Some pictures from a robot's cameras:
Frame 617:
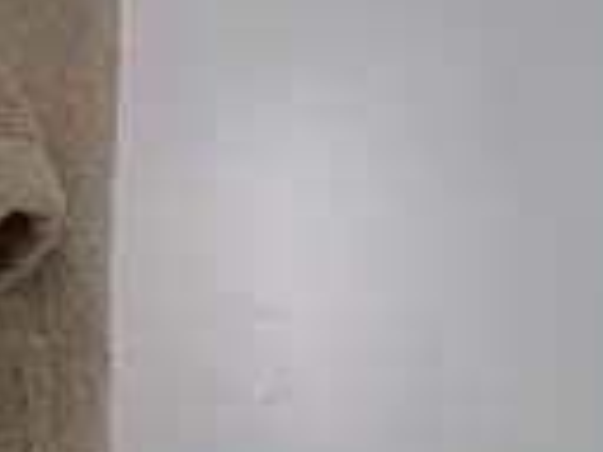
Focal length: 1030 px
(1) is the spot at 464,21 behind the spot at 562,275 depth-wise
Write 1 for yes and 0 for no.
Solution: 1
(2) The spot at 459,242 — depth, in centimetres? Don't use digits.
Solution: Thirty-five centimetres.
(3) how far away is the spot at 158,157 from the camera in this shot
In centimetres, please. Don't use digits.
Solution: Twenty-nine centimetres.
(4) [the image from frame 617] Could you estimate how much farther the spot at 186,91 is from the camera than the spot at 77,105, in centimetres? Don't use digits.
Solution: Six centimetres.
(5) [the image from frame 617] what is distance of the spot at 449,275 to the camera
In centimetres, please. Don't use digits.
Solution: Thirty-four centimetres.
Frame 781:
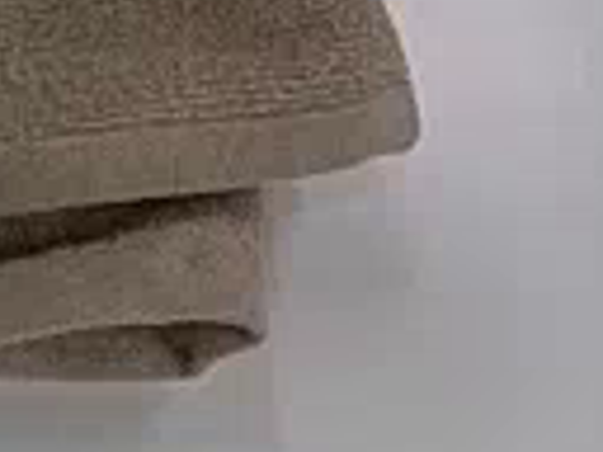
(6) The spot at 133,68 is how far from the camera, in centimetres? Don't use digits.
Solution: Twenty-two centimetres.
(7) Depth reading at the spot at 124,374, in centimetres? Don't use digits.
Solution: Twenty-one centimetres.
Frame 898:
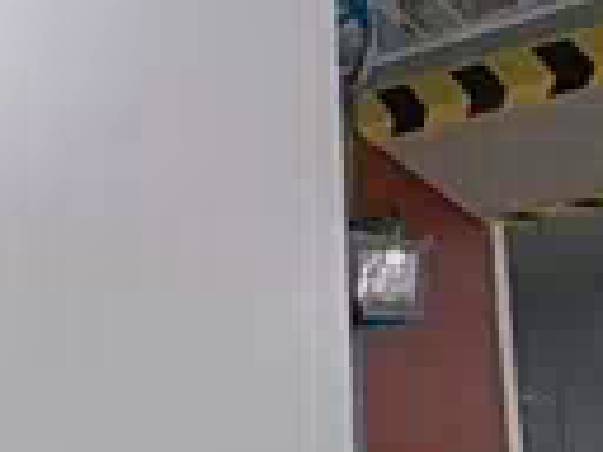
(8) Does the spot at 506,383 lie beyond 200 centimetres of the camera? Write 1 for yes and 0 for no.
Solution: 1
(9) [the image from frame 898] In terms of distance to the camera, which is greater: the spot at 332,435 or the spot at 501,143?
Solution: The spot at 501,143.
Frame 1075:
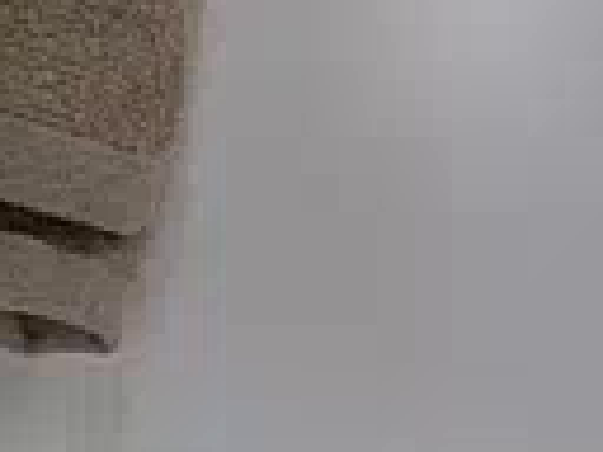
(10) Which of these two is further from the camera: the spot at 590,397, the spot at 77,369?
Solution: The spot at 590,397.
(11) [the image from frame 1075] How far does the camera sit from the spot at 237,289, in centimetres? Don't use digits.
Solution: Twenty-three centimetres.
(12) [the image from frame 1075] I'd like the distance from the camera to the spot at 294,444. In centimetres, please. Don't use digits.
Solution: Twenty-three centimetres.
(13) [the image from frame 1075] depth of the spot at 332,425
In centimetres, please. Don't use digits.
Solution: Twenty-four centimetres.
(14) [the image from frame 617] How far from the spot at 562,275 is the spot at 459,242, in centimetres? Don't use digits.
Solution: Five centimetres.
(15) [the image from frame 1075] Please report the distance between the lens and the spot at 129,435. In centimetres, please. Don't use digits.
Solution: Twenty-one centimetres.
